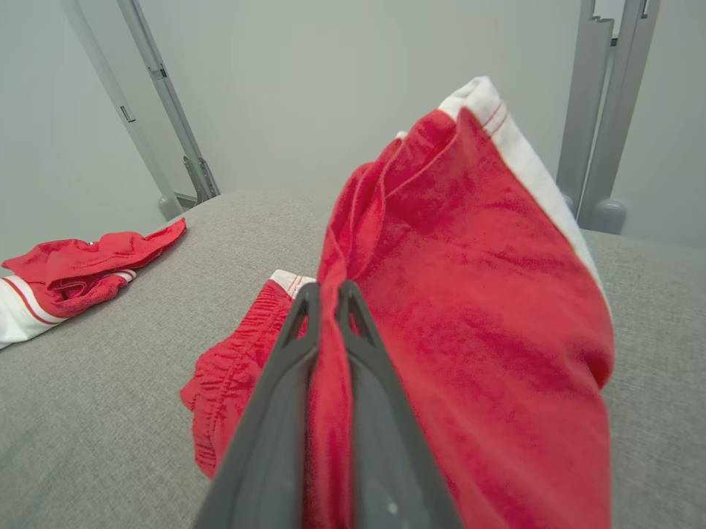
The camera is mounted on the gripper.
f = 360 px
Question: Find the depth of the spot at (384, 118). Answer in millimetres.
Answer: Looks like 667 mm.

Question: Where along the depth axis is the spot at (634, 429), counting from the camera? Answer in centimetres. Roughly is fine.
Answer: Maybe 17 cm.

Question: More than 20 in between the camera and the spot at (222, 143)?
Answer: Yes

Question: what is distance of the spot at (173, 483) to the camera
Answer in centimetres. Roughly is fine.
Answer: Roughly 18 cm.

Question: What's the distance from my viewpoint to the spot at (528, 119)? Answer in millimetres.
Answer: 538 mm.

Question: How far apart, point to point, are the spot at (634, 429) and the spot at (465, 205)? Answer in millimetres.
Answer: That's roughly 125 mm.

